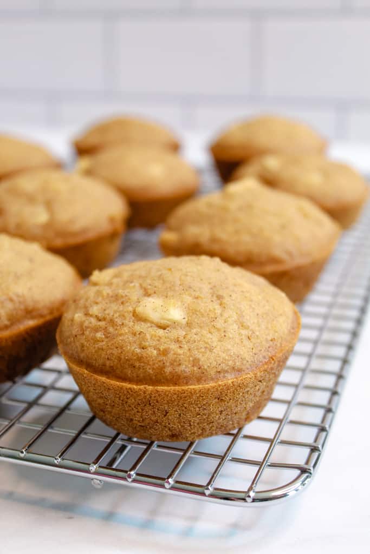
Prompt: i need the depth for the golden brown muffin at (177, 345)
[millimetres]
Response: 304 mm.

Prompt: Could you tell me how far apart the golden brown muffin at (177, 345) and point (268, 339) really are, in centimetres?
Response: 3.0 cm.

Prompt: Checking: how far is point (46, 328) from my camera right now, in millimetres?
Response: 345 mm.

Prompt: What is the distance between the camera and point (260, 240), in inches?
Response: 15.9 in.

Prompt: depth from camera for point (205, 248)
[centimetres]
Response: 40.7 cm.

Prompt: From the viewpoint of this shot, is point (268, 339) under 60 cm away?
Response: Yep.

